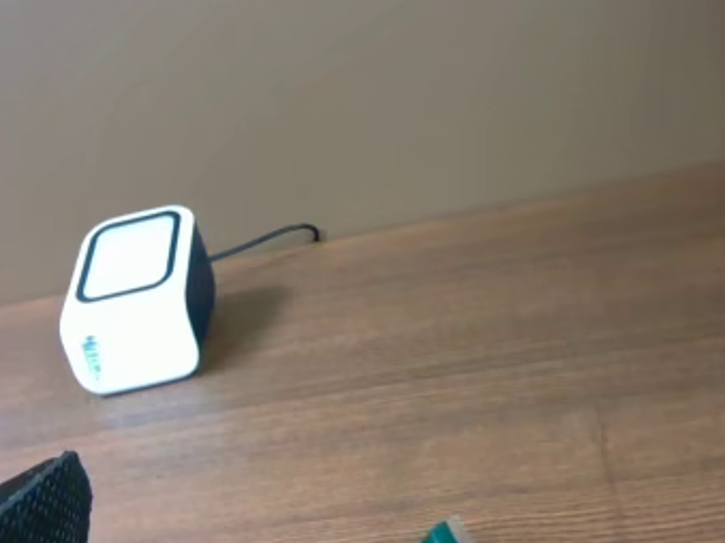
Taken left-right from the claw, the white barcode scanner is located 196 millimeters to the left.
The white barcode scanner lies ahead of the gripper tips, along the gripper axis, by 330 millimeters.
